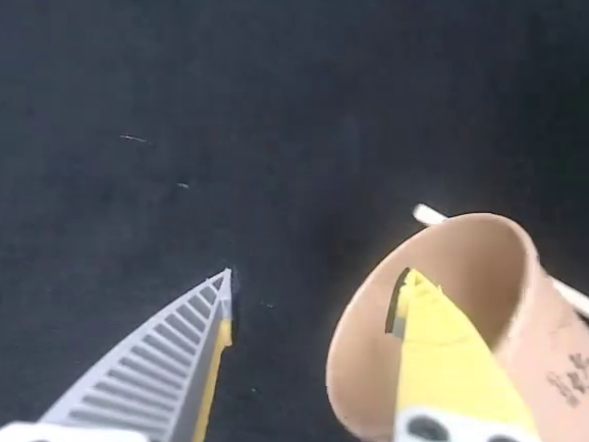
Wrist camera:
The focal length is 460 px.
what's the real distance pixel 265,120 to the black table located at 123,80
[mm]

Approximately 51 millimeters

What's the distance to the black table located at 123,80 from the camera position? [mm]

Approximately 159 millimeters

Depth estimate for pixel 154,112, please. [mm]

Approximately 160 millimeters

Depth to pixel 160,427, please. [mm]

Approximately 78 millimeters

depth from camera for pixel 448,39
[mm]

Approximately 156 millimeters

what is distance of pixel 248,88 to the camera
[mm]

Approximately 158 millimeters

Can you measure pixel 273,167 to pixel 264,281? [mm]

Approximately 42 millimeters

